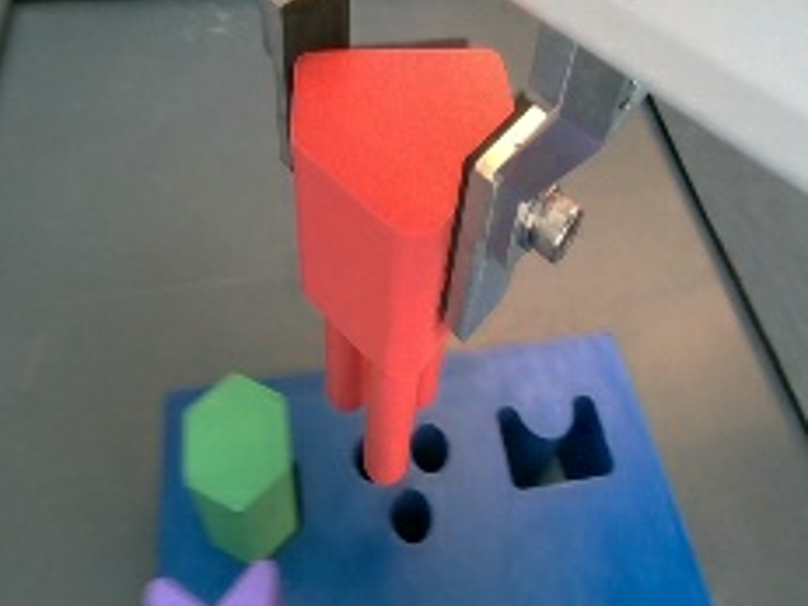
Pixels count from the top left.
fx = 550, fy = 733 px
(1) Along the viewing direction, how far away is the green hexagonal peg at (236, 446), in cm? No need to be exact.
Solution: Approximately 20 cm.
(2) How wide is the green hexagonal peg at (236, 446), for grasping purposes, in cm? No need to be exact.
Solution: Approximately 4 cm.
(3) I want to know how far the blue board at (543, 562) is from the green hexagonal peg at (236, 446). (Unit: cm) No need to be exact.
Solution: Around 14 cm, point to point.
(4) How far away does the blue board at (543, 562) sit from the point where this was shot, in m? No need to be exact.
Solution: It's 0.23 m away.
